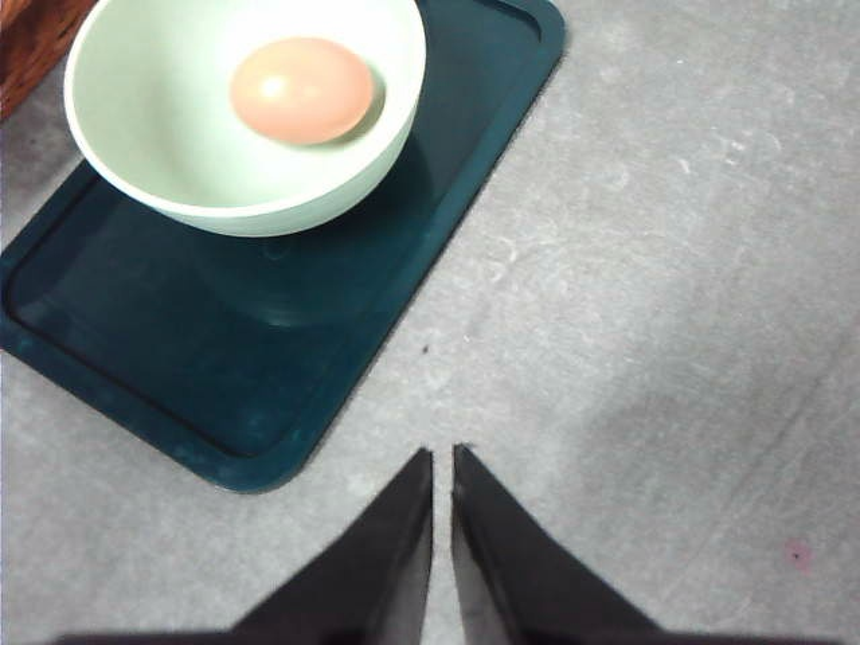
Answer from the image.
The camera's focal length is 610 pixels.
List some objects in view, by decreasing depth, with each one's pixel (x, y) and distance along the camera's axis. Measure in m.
1. brown wooden object: [35, 35]; 0.270 m
2. light green bowl: [147, 104]; 0.258 m
3. dark green tray: [233, 358]; 0.250 m
4. orange egg: [293, 90]; 0.245 m

